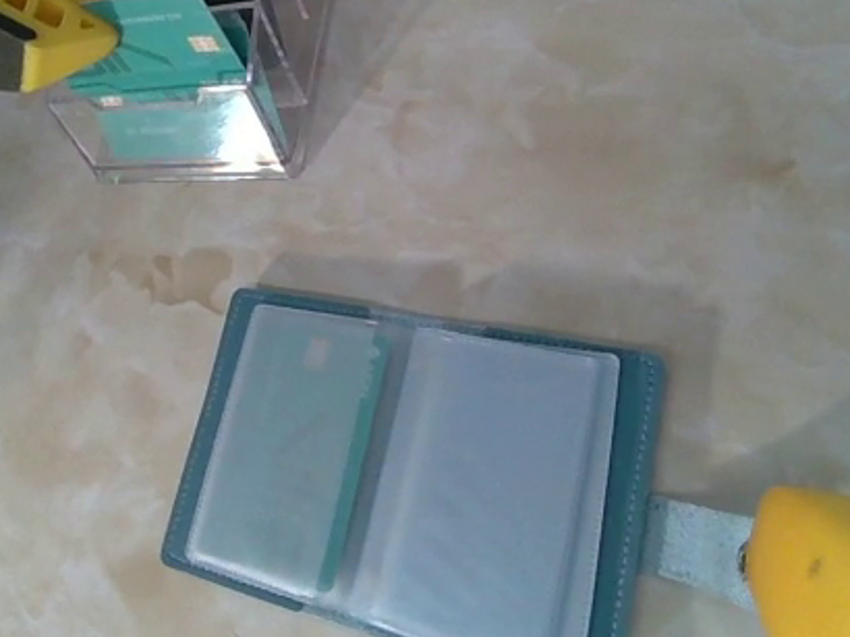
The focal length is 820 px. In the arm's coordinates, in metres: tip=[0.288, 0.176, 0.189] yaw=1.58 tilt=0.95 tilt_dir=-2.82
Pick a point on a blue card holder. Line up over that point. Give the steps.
Blue card holder: pixel (293, 499)
Going straight down, the gripper lands at: (582, 571)
Gap right in the image ≈ -0.093 m
Gap up in the image ≈ 0.025 m
Image right, in the arm's axes = (cos(yaw), sin(yaw)) = (cos(1.58), sin(1.58)) = (-0.009, 1.000)
Image up, in the arm's axes = (-sin(yaw), cos(yaw)) = (-1.000, -0.009)
Move = gap right × image right + gap up × image up = -0.093 × (-0.009, 1.000) + 0.025 × (-1.000, -0.009) = (-0.024, -0.093) m
New position = tip + move = (0.288, 0.176) + (-0.024, -0.093) = (0.264, 0.083) m
Length of the move = √((-0.024)² + (-0.093)²) = 0.096 m
Already lined up (within 0.02 m)? 0.096 ≥ 0.02, so no
